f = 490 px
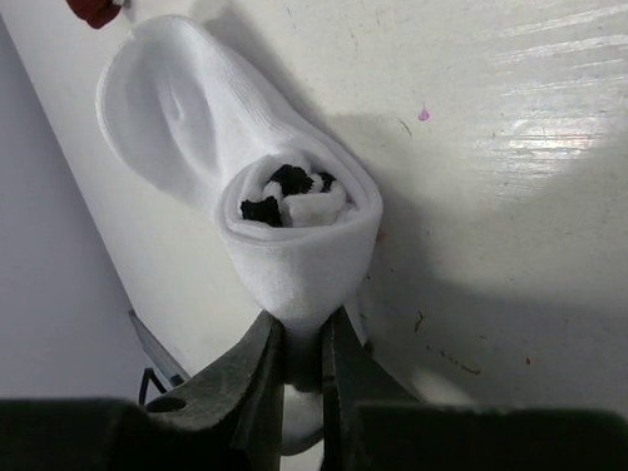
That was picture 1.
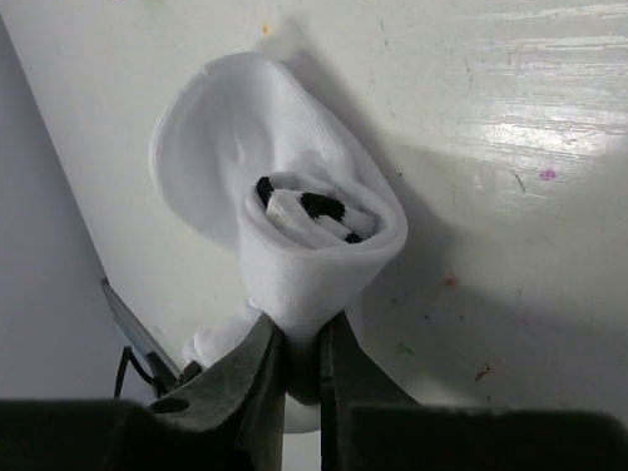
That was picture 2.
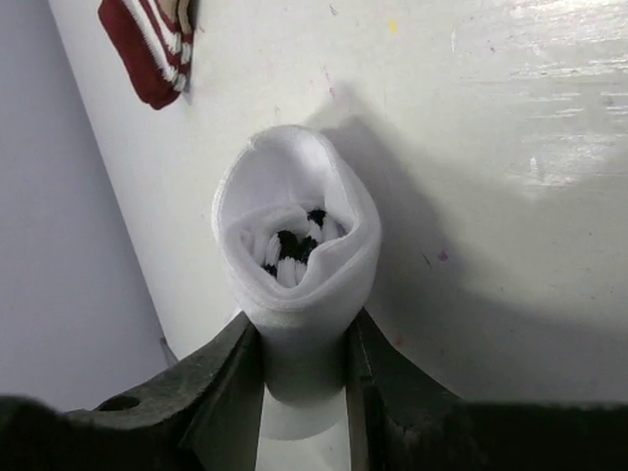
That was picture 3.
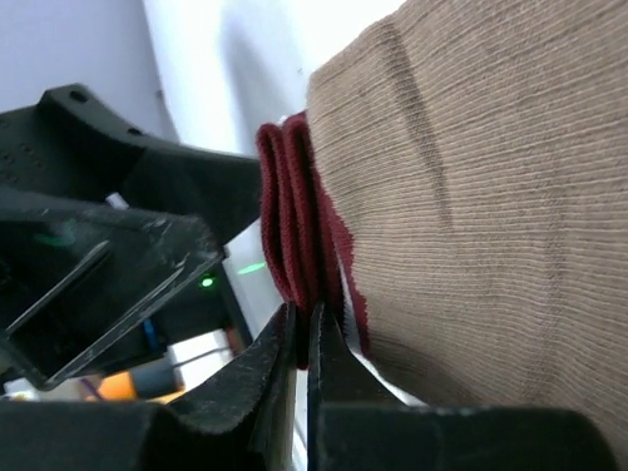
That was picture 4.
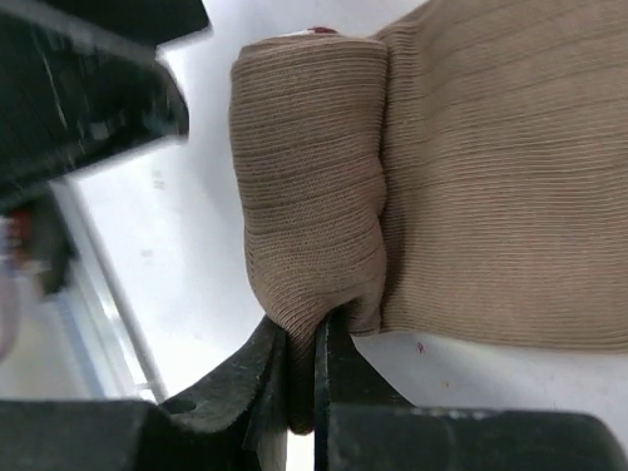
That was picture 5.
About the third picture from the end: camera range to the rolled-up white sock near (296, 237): 5.2 inches.
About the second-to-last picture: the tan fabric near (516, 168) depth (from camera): 2.8 inches.
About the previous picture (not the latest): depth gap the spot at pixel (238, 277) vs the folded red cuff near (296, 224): 10.4 inches.
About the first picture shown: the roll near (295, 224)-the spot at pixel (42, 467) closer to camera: The spot at pixel (42, 467).
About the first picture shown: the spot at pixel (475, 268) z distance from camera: 4.4 inches.
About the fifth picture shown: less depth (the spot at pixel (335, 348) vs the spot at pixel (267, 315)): The spot at pixel (335, 348).
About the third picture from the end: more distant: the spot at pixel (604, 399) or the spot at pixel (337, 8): The spot at pixel (337, 8).
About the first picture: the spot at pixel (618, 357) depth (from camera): 3.5 inches.
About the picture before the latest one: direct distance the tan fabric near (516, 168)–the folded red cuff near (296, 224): 2.8 inches.
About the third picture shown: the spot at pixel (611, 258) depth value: 3.2 inches.
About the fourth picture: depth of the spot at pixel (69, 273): 6.3 inches.
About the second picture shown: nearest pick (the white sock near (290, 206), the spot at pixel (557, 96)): The spot at pixel (557, 96).
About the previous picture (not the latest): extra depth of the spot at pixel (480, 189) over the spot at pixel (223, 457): 1.3 inches.
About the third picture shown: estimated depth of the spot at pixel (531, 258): 3.7 inches.
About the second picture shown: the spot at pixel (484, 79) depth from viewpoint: 3.8 inches.
